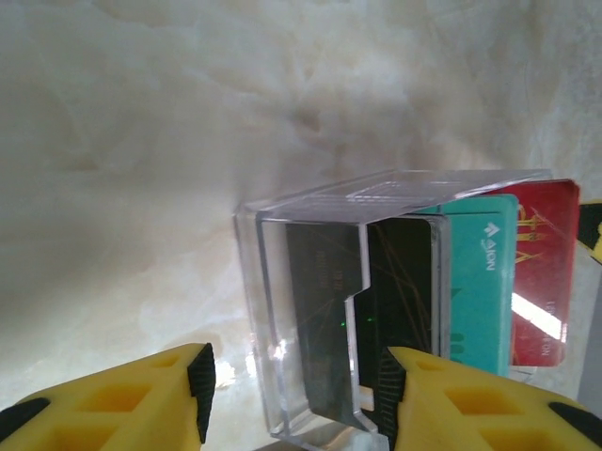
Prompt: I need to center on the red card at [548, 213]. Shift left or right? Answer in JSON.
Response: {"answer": "right"}

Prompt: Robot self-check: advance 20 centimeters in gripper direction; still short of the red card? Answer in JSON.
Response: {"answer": false}

